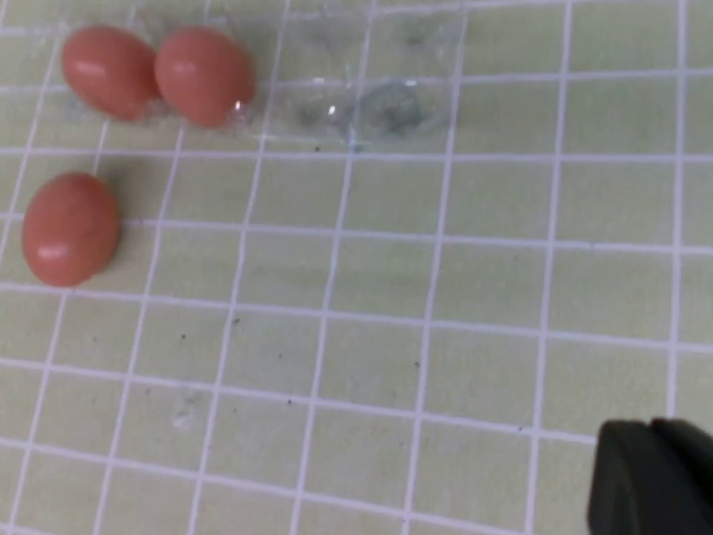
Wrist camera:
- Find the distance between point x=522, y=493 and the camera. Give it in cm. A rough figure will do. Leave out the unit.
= 29
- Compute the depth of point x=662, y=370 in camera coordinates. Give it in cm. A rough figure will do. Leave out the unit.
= 29
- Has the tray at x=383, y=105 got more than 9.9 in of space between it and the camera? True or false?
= True.
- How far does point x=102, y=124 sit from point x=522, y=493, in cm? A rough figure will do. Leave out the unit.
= 28
